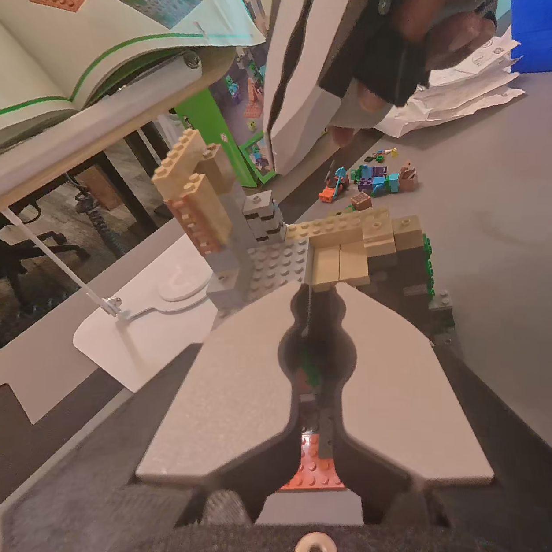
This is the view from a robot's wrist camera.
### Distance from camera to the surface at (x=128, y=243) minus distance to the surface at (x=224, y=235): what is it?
1.913 meters

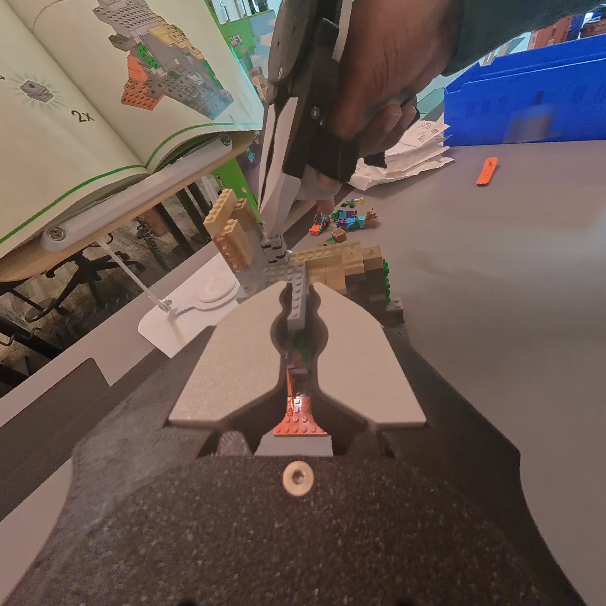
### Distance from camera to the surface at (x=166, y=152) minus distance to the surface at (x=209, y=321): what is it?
-0.104 meters

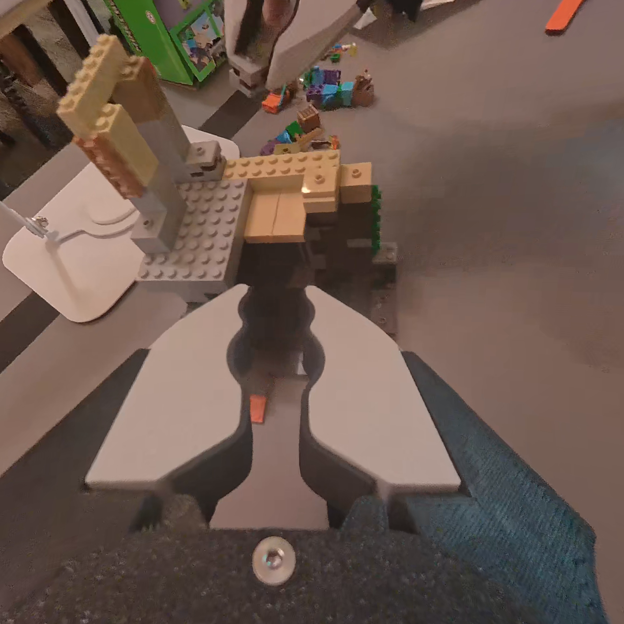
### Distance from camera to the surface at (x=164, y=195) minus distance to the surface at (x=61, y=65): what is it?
-1.775 meters

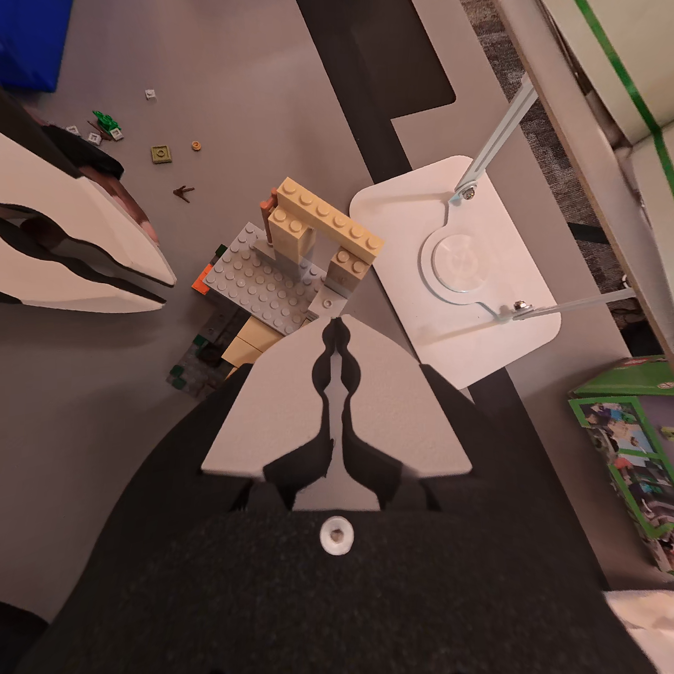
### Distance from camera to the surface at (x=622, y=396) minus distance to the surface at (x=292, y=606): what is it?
0.205 meters

